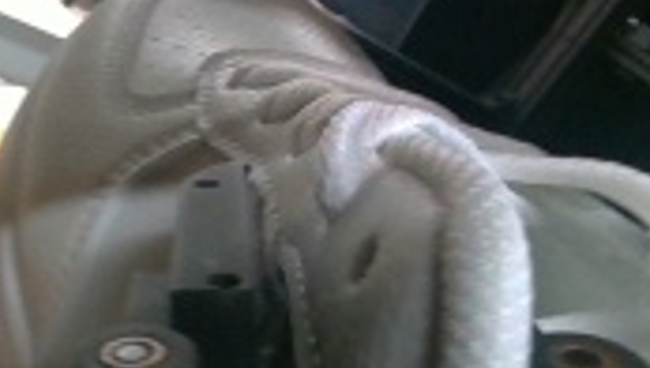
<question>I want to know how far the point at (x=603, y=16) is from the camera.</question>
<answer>approximately 139.5 centimeters</answer>
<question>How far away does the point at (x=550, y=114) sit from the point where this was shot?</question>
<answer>approximately 146.1 centimeters</answer>
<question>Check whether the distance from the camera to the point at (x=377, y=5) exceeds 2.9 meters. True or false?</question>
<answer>false</answer>
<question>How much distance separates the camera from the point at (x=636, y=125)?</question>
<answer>approximately 137.4 centimeters</answer>
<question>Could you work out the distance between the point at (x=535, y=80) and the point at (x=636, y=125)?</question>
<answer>approximately 18.7 centimeters</answer>
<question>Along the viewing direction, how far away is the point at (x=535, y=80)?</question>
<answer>approximately 146.4 centimeters</answer>
